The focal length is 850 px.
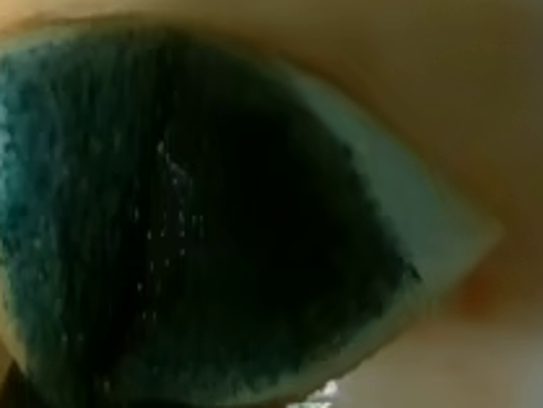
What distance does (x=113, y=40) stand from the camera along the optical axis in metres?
0.084

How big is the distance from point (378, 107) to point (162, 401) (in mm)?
44

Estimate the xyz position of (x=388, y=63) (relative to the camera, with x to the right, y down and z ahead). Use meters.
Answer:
(0.013, -0.016, 0.101)

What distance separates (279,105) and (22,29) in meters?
0.029

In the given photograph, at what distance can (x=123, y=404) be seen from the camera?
82 millimetres

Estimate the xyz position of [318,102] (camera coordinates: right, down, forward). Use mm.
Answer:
(5, -12, 98)

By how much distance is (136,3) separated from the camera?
88 mm

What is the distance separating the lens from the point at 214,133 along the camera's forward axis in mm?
91

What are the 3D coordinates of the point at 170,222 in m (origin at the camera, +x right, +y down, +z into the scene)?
(-0.011, 0.002, 0.088)

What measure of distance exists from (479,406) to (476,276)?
20 millimetres

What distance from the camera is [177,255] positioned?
0.292 feet

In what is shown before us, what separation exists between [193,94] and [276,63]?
0.45 inches

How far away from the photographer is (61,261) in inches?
3.22

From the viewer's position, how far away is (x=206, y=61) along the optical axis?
0.088m

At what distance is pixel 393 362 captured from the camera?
0.119 meters

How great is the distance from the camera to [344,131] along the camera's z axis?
0.332 feet

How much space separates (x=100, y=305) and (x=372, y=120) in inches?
1.60
